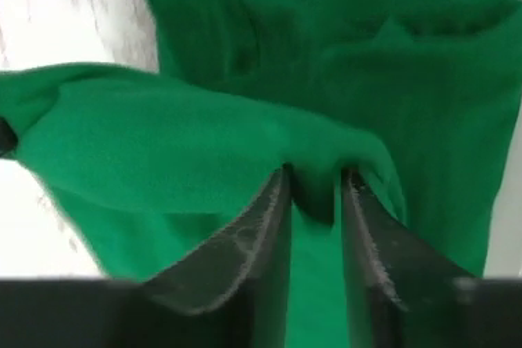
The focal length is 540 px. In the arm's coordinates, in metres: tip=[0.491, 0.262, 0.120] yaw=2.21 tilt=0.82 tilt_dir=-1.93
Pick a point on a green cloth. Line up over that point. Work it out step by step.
Green cloth: at (390, 75)
Going straight down, the gripper lands at: (318, 180)
Offset right in the picture ≈ -0.016 m (as if seen from straight overhead; perspective puts the point's pixel right of the landing spot)
Offset up in the picture ≈ 0.017 m
Picture right, in the arm's axes = (cos(yaw), sin(yaw)) = (cos(2.21), sin(2.21)) = (-0.597, 0.803)
Picture up, in the arm's axes = (-sin(yaw), cos(yaw)) = (-0.803, -0.597)
Move = offset right × picture right + offset up × picture up = -0.016 × (-0.597, 0.803) + 0.017 × (-0.803, -0.597) = (-0.004, -0.023) m
Target = tip + move = (0.491, 0.262) + (-0.004, -0.023) = (0.487, 0.239) m
Length of the move = √((-0.004)² + (-0.023)²) = 0.023 m
Lined up already (within 0.02 m)? 0.023 ≥ 0.02, so no
